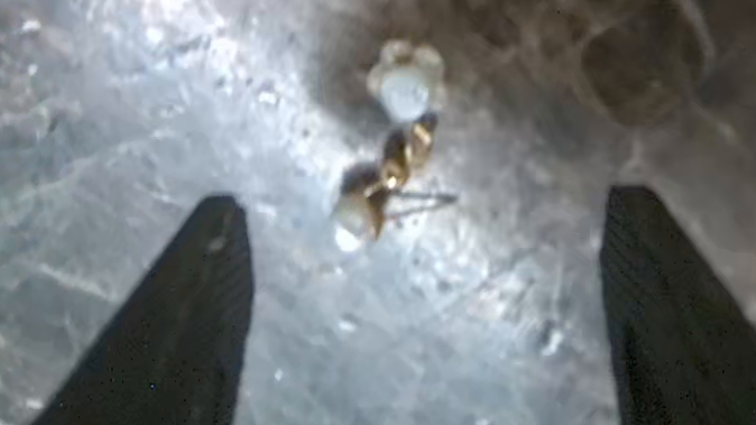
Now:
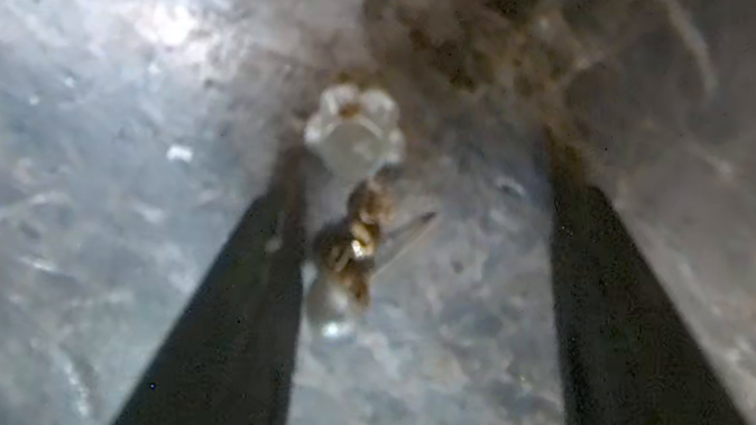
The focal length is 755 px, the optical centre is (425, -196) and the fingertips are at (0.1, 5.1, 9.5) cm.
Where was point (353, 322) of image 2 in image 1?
[406, 260]
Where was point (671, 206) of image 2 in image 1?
[681, 166]
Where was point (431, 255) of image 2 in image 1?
[471, 199]
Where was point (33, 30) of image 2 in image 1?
out of view
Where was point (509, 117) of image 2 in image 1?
[536, 76]
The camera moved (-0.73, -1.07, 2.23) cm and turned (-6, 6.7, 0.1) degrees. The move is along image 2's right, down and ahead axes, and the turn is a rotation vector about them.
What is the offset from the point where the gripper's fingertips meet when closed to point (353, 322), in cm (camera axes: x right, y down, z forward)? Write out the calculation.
Same point in image 1: (406, 260)
Lens distortion: small
Corrected for the turn = (406, 260) rotated by (6, -6.7, -0.1) degrees = (321, 162)
Disparity in y = 162 - 322 = -160 px
Pixels from centre = 162 - (-196) = 358 px
Depth = (focal length * move down - pixels from centre * move ahead) / disparity = (755 * (-1.07) - 358 * 2.23) / (-160) = (-807.85 - 798.34) / (-160) = -1606.19 / (-160) = 10.0 cm
Right of the camera ~ -1.0 cm
Down from the camera ~ 6.4 cm
Offset = (right, down, depth) - fingertips = (-1.0, 6.4, 10.0) - (0.1, 5.1, 9.5) = (-1.1, 1.3, 0.5) cm
Between the fingers? maybe
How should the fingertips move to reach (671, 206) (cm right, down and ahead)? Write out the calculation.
Same point in image 1: (681, 166)
Lens distortion: small
Corrected for the turn = (681, 166) rotated by (6, -6.7, -0.1) degrees = (578, 63)
Disparity in y = 63 - 206 = -143 px
Pixels from centre = 63 - (-196) = 259 px
Depth = (focal length * move down - pixels from centre * move ahead) / disparity = (755 * (-1.07) - 259 * 2.23) / (-143) = (-807.85 - 577.57) / (-143) = -1385.42 / (-143) = 9.7 cm
Right of the camera ~ 3.2 cm
Down from the camera ~ 4.8 cm
Offset = (right, down, depth) - fingertips = (3.2, 4.8, 9.7) - (0.1, 5.1, 9.5) = (3.1, -0.3, 0.2) cm
Between the fingers? maybe
